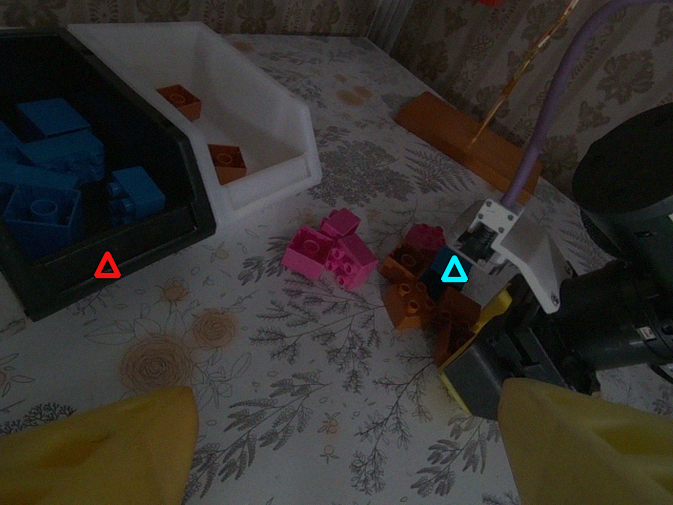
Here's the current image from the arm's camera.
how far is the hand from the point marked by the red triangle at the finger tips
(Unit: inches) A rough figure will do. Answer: That's about 8 inches.
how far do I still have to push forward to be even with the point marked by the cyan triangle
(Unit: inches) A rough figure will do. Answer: Still 9 inches.
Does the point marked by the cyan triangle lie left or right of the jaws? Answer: Easy: right.
